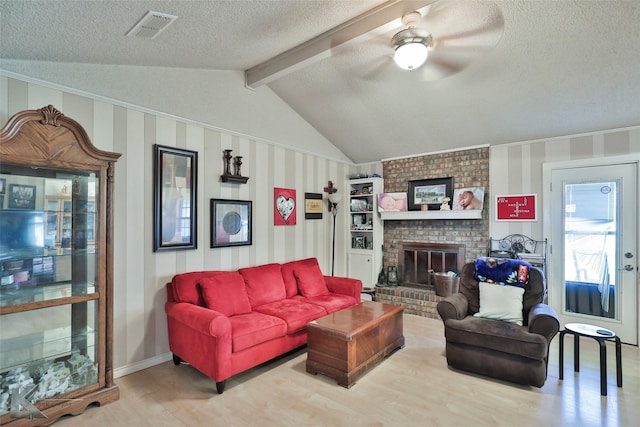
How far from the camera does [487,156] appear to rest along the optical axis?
452 centimetres

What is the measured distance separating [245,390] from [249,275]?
1286mm

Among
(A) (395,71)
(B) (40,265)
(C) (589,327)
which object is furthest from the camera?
(A) (395,71)

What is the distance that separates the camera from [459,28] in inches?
108

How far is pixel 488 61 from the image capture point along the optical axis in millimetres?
3092

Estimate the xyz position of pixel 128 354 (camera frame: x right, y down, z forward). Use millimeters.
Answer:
(-1778, 1309, 2977)

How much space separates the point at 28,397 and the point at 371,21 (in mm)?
3707

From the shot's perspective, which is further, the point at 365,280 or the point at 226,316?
the point at 365,280

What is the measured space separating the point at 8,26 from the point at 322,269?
4.37 meters

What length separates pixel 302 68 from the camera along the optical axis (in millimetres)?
3590

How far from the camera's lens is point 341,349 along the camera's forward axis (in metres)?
2.74

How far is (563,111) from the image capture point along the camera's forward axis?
3576mm

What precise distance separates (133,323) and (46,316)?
706 millimetres

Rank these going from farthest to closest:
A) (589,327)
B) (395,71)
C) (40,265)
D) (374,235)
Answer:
(374,235) → (395,71) → (589,327) → (40,265)

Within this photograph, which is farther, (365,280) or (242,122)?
(365,280)

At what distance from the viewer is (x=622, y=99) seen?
10.7 ft

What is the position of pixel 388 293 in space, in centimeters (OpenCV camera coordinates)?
(107, 125, 501)

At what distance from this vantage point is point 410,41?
2.41 metres

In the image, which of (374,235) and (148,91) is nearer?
(148,91)

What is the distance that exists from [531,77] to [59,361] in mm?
4826

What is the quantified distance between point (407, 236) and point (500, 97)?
7.95 feet

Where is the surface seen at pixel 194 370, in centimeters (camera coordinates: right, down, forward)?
(-119, 148, 303)

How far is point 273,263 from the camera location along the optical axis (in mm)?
4270
